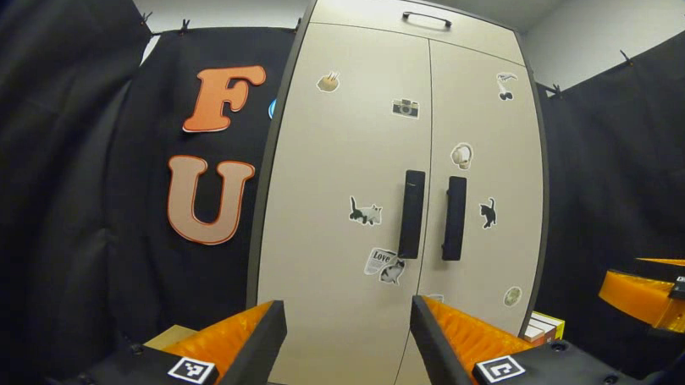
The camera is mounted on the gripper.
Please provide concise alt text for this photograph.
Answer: A robot gripper with orange fingers faces a pale cabinet decorated with stickers, beside dark fabric hangings.
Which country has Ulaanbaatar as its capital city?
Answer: Ulaanbaatar is the capital city of Mongolia.
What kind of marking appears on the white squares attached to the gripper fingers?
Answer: The white squares bear black, blocky printed patterns resembling fiducial markers.
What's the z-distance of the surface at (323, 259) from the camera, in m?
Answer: Around 0.410 m
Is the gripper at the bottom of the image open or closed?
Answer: It is open.
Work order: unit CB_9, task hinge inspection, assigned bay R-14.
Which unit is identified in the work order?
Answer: The work order identifies unit CB_9.
